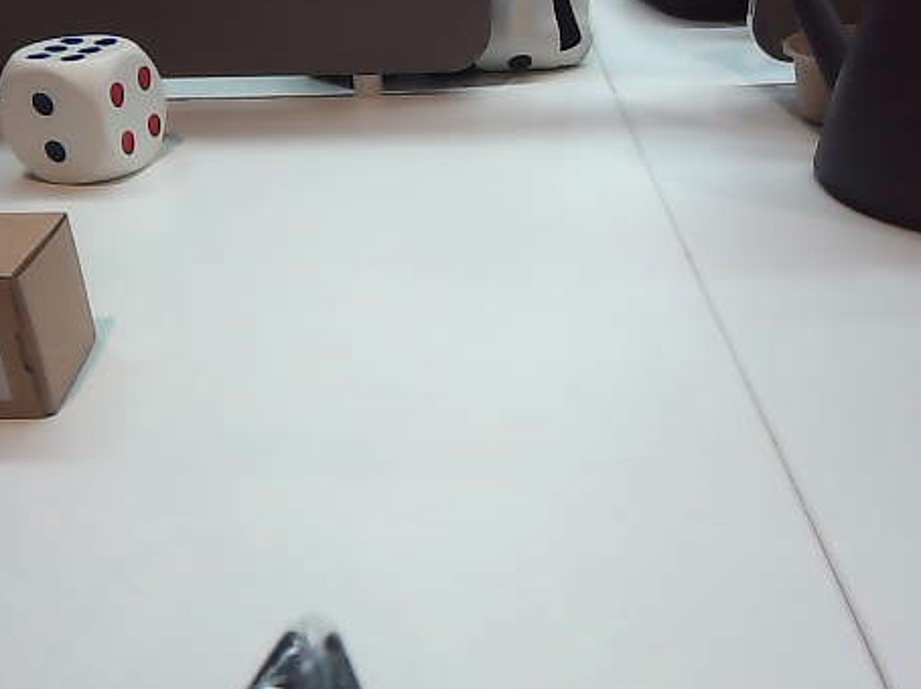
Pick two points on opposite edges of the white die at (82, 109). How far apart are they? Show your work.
True size ≈ 10.2 cm
Edge pixels: (82, 35), (82, 183)
Apparent size = 183 - 35 = 148 px
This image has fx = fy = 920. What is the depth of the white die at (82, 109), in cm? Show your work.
Distance = focal length · true size / apparent size = 920 · 10.2 / 148 = 63.4 cm
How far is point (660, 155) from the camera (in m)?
0.621
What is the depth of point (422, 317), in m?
0.449
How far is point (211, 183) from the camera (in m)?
0.612
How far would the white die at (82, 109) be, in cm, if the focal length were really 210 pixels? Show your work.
Distance = focal length · true size / apparent size = 210 · 10.2 / 148 = 14.5 cm
